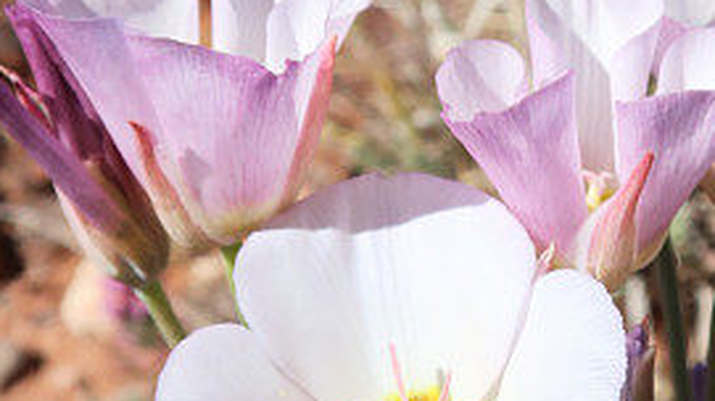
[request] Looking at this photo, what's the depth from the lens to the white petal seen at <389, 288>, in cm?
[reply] That's 18.5 centimetres.
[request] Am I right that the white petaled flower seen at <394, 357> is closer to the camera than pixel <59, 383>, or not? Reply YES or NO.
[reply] YES.
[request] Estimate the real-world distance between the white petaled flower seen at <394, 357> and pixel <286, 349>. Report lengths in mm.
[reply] It's about 17 millimetres.
